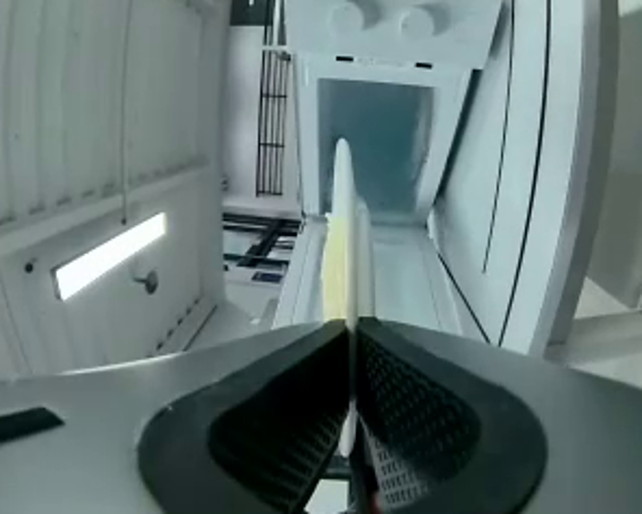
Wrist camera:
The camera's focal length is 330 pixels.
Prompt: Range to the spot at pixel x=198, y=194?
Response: ~374.2 cm

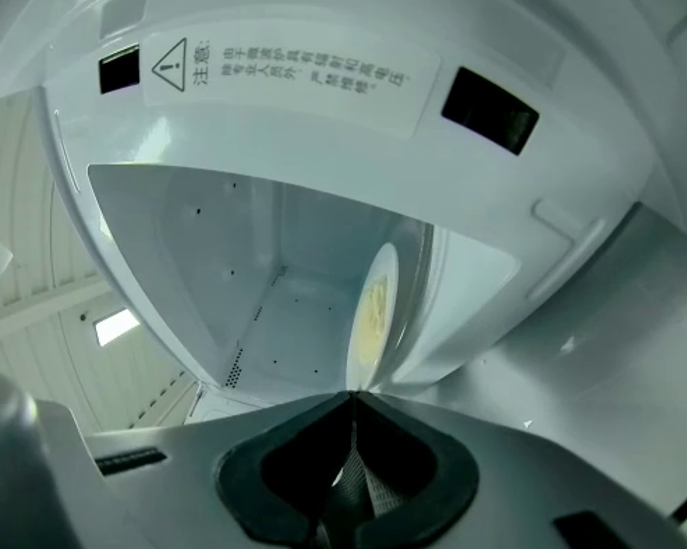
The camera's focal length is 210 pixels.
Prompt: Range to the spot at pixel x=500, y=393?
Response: ~9.3 cm

